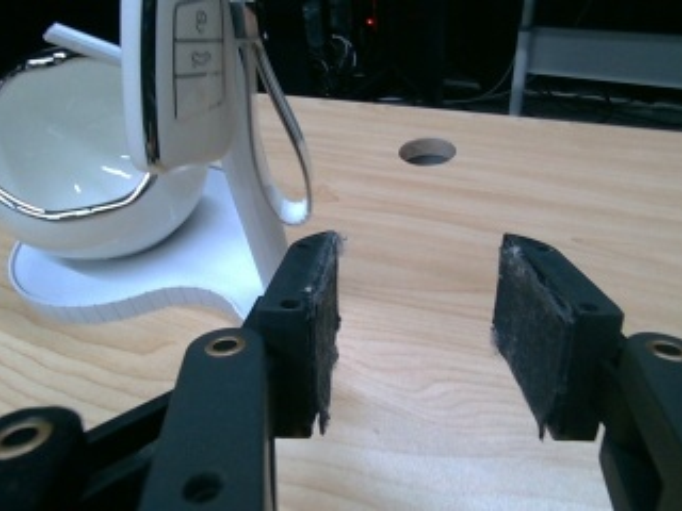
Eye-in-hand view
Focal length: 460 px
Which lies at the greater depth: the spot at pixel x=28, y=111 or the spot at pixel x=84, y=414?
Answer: The spot at pixel x=28, y=111
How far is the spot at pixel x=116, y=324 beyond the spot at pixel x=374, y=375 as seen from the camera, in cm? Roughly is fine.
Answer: 6 cm
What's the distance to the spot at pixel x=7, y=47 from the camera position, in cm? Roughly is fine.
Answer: 114 cm
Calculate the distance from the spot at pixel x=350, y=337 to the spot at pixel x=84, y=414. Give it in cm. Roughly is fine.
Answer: 14 cm
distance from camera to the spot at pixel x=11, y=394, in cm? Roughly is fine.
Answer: 26 cm
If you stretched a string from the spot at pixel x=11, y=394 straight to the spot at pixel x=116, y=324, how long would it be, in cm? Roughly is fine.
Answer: 6 cm
